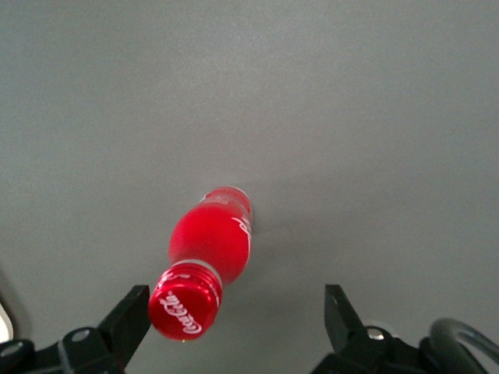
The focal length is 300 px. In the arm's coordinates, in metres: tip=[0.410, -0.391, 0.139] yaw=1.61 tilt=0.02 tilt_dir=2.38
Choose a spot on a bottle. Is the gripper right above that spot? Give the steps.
Bottle: pixel (212, 241)
Spot straight below the gripper: (234, 284)
Error right in the image: about -0.011 m
Error up in the image: about 0.025 m
Image right, in the arm's axes = (cos(yaw), sin(yaw)) = (cos(1.61), sin(1.61)) = (-0.039, 0.999)
Image up, in the arm's axes = (-sin(yaw), cos(yaw)) = (-0.999, -0.039)
Move = error right * image right + error up * image up = -0.011 * (-0.039, 0.999) + 0.025 * (-0.999, -0.039) = (-0.025, -0.012) m
Target = tip + move = (0.410, -0.391) + (-0.025, -0.012) = (0.385, -0.403) m
Distance to move = sqrt((-0.025)^2 + (-0.012)^2) = 0.028 m
Lined up (within 0.02 m)? 0.028 >= 0.02, so no
